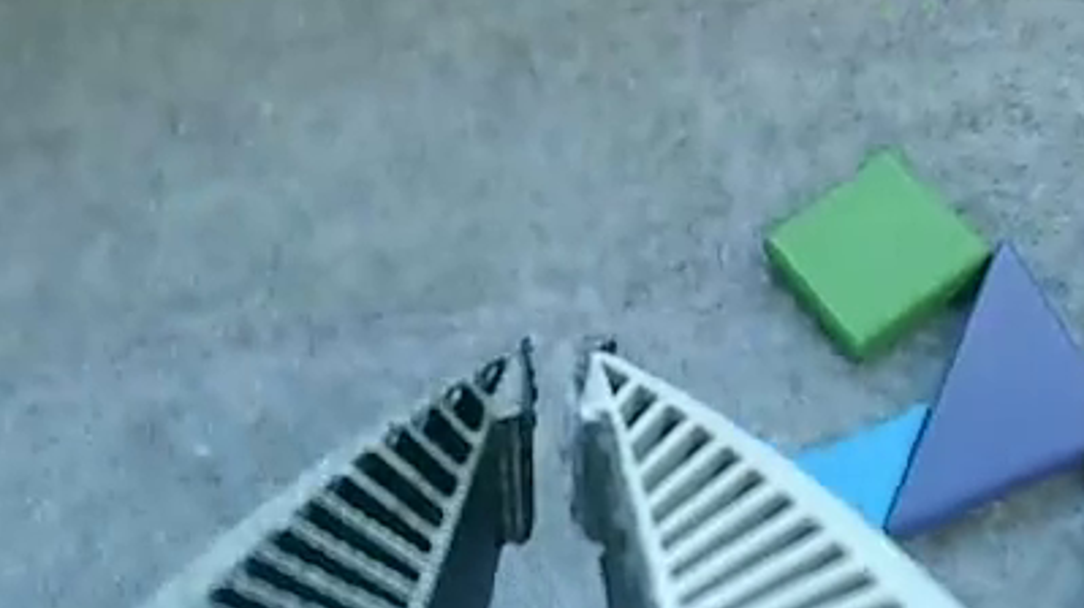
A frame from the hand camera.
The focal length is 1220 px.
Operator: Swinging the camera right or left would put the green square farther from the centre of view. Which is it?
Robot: left
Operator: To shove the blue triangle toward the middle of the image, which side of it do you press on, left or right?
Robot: right
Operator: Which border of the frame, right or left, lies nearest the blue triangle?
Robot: right
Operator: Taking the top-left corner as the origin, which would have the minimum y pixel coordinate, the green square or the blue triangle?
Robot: the green square
